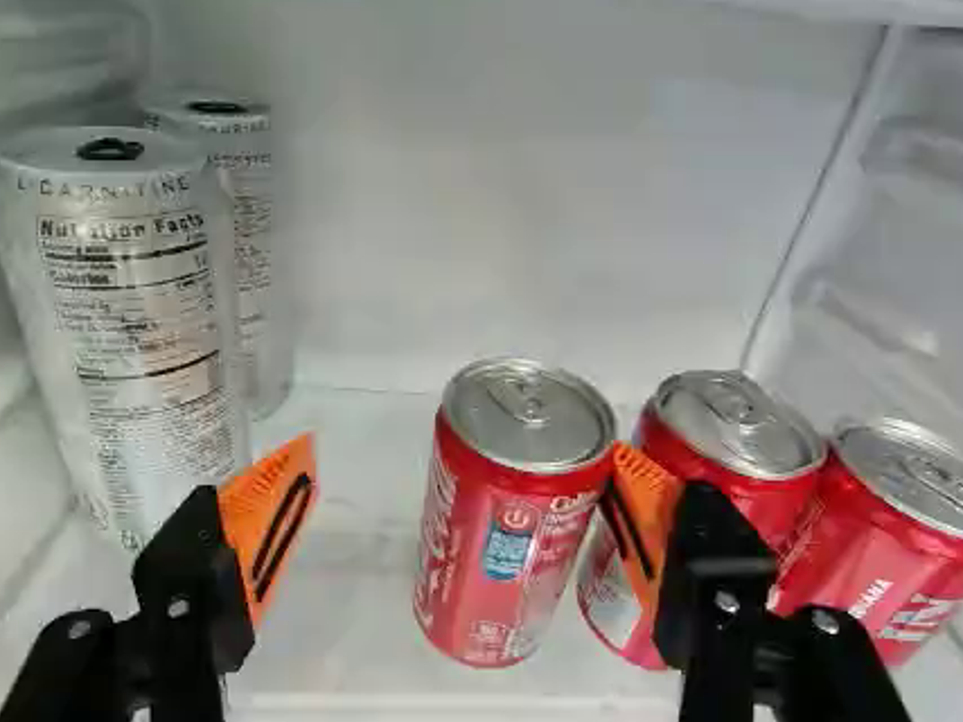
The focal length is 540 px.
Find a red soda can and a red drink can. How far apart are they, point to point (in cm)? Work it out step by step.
Red soda can: pixel (519, 432), depth ≈ 15.8 cm
Red drink can: pixel (711, 427), depth ≈ 16.8 cm
Gap across the image ≈ 6.1 cm
Depth gap = 16.8 - 15.8 = 1.0 cm
Straight-line distance = √(gap across the image² + depth gap²) = √(6.1² + 1.0²) = 6.2 cm
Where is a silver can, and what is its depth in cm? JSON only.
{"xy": [109, 224], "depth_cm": 14.9}
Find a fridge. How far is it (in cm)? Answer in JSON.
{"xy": [650, 84], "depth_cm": 27.2}
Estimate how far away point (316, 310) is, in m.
0.324
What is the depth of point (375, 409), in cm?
33.0
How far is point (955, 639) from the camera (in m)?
0.233
